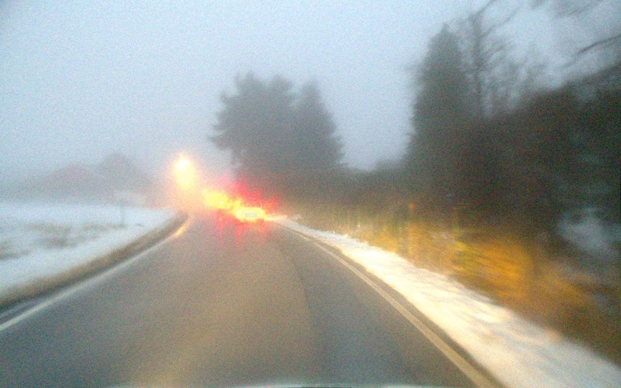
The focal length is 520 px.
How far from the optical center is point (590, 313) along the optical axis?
5126mm

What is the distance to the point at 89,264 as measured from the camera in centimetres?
1138

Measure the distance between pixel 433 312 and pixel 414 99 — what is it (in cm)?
904

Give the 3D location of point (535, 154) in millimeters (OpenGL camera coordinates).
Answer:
(2628, 416, -6256)

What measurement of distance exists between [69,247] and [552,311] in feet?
42.7

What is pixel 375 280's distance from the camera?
914 cm

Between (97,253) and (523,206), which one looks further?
(97,253)

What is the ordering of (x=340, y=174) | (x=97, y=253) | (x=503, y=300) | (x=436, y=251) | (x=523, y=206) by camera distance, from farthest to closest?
(x=340, y=174) → (x=97, y=253) → (x=436, y=251) → (x=503, y=300) → (x=523, y=206)

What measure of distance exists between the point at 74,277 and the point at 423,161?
28.2 ft

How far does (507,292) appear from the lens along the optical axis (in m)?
7.27

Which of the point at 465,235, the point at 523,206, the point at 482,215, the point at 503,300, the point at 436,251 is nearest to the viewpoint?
the point at 523,206

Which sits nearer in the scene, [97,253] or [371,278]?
[371,278]

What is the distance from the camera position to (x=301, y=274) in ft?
32.5

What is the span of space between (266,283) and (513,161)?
4164mm

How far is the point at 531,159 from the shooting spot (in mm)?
6483

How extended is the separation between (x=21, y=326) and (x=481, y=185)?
659cm

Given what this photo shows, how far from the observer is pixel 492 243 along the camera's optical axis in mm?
7849

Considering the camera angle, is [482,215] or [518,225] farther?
[482,215]

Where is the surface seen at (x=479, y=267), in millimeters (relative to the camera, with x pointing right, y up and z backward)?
(2599, -1167, -8282)

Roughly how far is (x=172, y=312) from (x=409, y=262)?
6.46m

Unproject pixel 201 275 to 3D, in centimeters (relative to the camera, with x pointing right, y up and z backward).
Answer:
(-214, -151, -978)

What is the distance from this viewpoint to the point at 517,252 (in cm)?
700

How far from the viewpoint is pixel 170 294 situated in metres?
8.01
